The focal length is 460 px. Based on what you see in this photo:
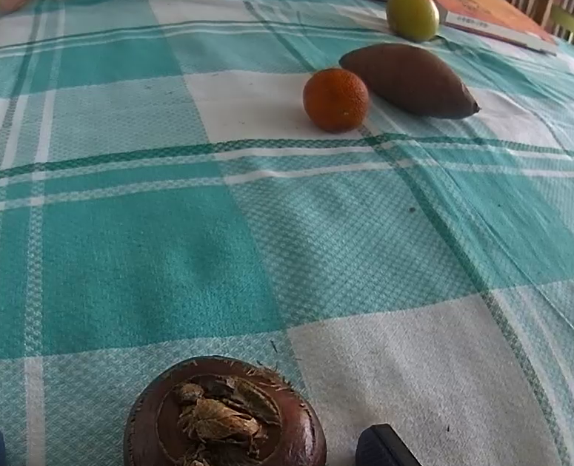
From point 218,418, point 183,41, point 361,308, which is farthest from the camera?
point 183,41

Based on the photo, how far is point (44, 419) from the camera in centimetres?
10.1

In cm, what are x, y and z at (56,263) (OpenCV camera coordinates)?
(-7.7, 0.9, 13.9)

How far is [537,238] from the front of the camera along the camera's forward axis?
20.0 centimetres

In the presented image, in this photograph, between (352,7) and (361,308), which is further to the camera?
(352,7)

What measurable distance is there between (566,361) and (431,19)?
31.8cm

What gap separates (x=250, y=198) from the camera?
0.178 m

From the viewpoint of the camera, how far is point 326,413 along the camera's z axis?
0.390ft

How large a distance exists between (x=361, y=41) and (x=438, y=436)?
0.309m

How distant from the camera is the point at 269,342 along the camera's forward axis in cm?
13.4

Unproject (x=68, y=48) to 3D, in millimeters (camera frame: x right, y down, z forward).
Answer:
(-142, -135, 274)

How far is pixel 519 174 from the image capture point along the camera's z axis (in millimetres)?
241

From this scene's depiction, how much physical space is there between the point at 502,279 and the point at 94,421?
157 millimetres

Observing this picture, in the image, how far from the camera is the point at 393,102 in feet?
0.857

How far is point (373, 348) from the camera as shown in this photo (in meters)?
0.137

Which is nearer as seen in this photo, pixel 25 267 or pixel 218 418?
pixel 218 418

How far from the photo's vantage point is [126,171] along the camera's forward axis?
0.180 metres

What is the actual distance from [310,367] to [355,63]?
0.207m

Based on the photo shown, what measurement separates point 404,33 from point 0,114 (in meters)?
0.329

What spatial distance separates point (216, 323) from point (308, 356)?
0.029 m

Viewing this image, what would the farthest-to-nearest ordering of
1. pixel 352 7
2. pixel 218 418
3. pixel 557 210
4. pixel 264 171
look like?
pixel 352 7 → pixel 557 210 → pixel 264 171 → pixel 218 418

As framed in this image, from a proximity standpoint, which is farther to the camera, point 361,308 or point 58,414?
point 361,308

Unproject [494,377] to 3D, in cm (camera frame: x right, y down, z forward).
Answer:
(7.2, 4.4, 13.7)
